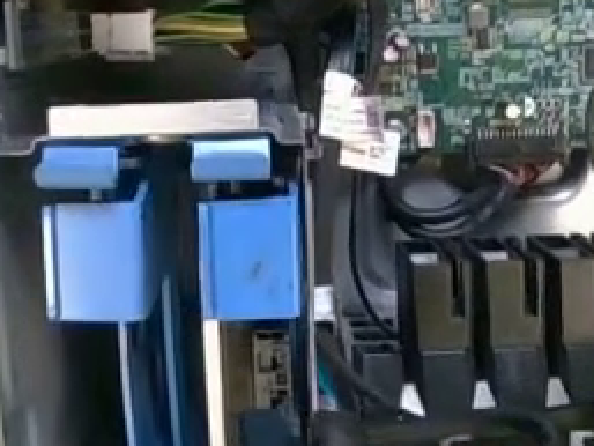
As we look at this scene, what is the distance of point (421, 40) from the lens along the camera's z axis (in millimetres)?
324

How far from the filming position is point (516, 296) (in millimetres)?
266

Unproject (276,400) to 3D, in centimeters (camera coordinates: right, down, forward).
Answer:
(-0.5, 4.0, 20.9)

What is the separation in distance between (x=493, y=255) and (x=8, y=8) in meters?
0.154

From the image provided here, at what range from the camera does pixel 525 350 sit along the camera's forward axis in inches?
10.59

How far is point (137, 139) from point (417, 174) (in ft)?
0.538

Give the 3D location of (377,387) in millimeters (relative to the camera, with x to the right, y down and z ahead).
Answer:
(23, 47, 267)

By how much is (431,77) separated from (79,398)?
16.3cm

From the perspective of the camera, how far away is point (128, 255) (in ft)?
0.643

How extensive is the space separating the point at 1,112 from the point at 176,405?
97 millimetres

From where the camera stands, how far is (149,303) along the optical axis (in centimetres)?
20.3

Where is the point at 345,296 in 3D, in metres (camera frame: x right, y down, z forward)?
(0.018, 0.028, 0.351)

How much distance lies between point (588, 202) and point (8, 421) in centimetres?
23.1

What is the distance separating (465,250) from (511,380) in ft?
0.134

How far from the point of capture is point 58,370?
255mm

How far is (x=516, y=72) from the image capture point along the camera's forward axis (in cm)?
32.7

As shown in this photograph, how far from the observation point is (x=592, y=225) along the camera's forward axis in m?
0.349

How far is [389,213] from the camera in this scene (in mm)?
335
